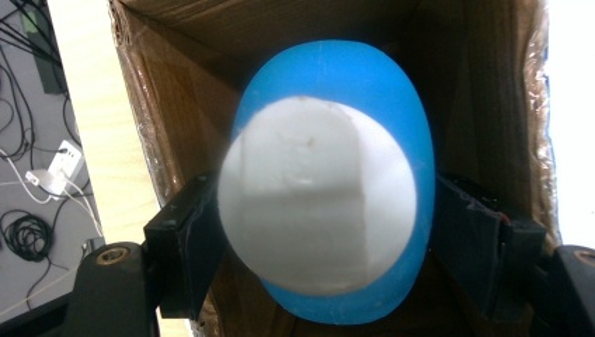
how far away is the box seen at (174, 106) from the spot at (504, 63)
Roughly 91 mm.
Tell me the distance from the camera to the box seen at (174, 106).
I'd estimate 96 mm.
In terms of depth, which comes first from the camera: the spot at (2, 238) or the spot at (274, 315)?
The spot at (274, 315) is closer.
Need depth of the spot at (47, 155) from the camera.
It's roughly 1118 mm from the lens.
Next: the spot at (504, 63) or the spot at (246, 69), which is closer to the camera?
The spot at (504, 63) is in front.
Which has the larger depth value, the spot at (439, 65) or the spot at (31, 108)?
Probably the spot at (31, 108).
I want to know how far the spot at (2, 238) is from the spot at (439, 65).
Best guess: 1698 mm.
